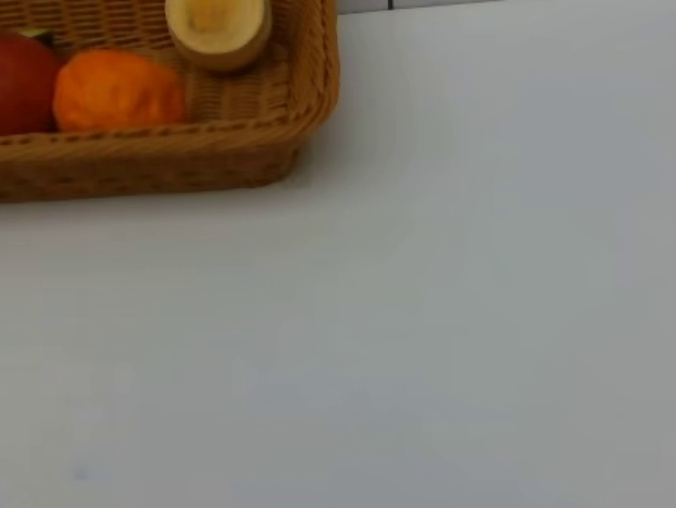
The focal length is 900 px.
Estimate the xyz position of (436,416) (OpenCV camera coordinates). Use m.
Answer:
(0.046, 0.076, 0.421)

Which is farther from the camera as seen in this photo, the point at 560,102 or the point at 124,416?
the point at 560,102

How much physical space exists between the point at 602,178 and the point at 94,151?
28.3 cm

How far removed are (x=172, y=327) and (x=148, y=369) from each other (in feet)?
0.091

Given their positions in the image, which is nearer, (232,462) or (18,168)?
(232,462)

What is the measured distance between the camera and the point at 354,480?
402 mm

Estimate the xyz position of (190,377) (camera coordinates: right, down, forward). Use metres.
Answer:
(-0.074, 0.061, 0.447)

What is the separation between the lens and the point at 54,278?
499mm

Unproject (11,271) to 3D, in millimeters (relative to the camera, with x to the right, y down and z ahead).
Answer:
(-183, 10, 505)

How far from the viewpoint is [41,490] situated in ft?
1.347

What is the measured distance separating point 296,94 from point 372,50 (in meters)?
0.091

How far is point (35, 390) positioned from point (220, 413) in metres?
0.096

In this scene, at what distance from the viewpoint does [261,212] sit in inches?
20.54

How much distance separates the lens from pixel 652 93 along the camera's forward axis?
0.570m

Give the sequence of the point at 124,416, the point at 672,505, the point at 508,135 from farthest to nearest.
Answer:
1. the point at 508,135
2. the point at 124,416
3. the point at 672,505

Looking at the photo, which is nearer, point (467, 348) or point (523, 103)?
point (467, 348)

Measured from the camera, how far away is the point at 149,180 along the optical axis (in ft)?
1.683

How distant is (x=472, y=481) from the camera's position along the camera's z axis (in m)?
0.397

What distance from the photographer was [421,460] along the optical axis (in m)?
0.406

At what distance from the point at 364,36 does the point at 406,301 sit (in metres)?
0.244

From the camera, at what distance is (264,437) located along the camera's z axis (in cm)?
42.0

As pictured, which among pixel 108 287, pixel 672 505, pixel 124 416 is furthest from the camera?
pixel 108 287
